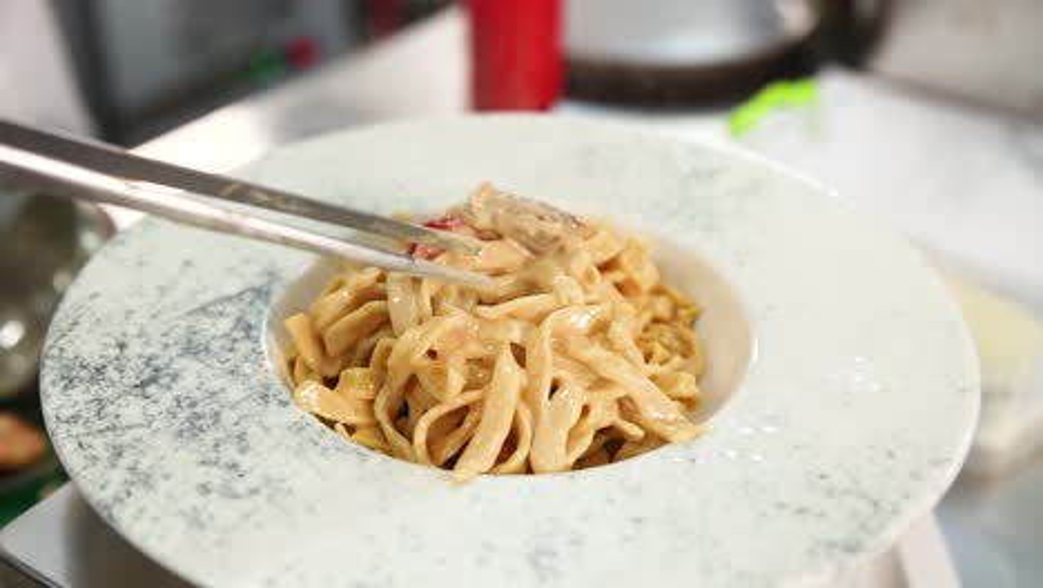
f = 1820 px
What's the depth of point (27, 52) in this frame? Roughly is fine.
82 centimeters

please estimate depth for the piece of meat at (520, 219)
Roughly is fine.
57 centimeters

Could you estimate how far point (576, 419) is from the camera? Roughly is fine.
53 centimeters

